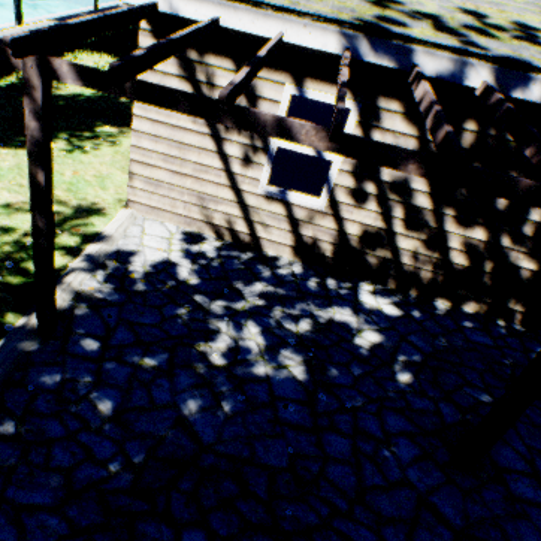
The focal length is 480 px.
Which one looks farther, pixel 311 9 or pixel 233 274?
pixel 233 274

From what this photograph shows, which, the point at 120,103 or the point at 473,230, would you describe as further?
the point at 120,103

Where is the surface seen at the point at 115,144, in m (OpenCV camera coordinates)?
(-3.35, -2.70, 9.99)

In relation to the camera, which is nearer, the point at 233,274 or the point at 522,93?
the point at 522,93

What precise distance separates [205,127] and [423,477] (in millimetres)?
5247

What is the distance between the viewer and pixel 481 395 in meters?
6.40

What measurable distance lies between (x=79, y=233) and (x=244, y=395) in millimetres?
3686

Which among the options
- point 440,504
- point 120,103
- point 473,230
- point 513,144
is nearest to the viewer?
point 440,504

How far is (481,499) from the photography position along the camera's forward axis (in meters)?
5.08

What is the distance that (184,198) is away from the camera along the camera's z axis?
7612mm

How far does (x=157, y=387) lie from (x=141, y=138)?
3.99 metres

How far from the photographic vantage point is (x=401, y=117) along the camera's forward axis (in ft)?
21.6

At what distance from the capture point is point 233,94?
354cm

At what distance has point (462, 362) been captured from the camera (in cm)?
686

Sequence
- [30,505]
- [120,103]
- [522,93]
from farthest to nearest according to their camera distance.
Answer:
[120,103], [522,93], [30,505]

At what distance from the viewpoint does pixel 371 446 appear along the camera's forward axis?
17.2 ft

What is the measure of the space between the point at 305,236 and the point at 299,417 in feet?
10.6

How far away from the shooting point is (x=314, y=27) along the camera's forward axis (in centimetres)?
584

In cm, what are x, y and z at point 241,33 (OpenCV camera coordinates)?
(-41, -302, 622)

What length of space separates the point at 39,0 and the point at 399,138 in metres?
27.8

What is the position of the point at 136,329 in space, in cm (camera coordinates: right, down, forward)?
(-166, 73, 570)

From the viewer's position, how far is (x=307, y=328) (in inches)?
259

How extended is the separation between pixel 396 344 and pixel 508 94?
3.29m
